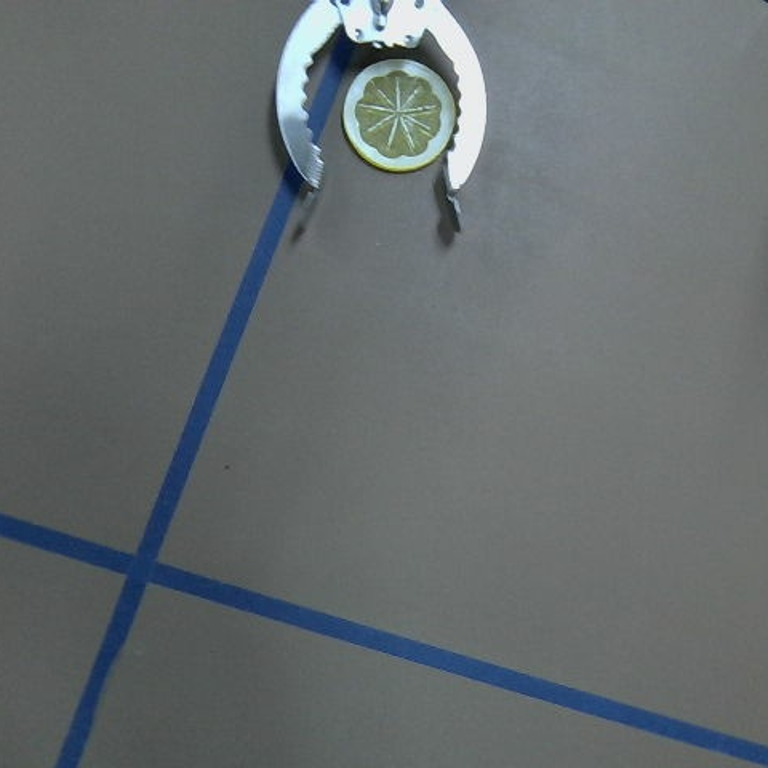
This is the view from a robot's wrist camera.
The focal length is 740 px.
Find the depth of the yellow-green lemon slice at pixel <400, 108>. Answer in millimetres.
387 millimetres.

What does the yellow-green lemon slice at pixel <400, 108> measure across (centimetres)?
5.7 centimetres.

